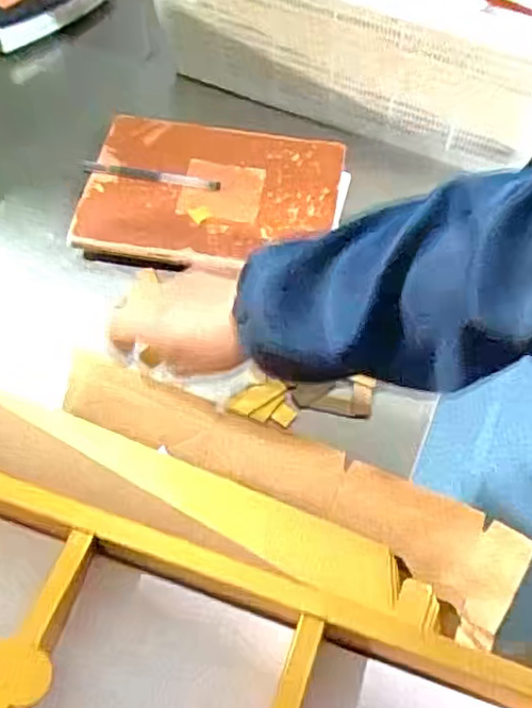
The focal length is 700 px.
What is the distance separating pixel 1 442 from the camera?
544 millimetres

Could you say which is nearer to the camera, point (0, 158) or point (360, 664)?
point (360, 664)

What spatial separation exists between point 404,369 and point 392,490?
134 mm

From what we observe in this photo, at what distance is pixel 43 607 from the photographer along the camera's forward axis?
0.405 metres

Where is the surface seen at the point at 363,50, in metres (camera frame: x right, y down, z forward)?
(0.095, -0.296, 0.675)

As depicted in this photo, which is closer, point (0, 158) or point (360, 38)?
point (360, 38)

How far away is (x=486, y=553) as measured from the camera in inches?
19.35

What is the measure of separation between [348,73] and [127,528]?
0.514 metres

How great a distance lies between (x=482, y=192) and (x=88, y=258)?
0.427 metres

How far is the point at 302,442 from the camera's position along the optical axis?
20.59 inches

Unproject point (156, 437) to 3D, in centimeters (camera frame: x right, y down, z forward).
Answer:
(-8.7, 6.6, 55.6)

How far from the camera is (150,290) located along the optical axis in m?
0.668

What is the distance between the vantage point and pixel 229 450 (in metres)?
0.532

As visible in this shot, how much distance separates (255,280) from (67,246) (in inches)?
12.72

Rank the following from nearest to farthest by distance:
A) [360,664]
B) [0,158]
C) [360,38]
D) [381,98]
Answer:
[360,664], [360,38], [381,98], [0,158]

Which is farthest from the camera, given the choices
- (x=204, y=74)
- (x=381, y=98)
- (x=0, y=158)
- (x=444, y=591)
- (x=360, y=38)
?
(x=0, y=158)

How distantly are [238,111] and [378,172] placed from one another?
0.204m

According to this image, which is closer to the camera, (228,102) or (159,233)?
(159,233)

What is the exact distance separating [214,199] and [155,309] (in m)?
0.128

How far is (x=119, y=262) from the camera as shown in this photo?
682 millimetres

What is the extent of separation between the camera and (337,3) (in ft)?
2.080

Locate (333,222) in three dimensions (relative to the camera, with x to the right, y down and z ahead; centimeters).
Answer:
(6.8, -13.2, 69.9)

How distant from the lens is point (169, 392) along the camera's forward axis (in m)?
0.548
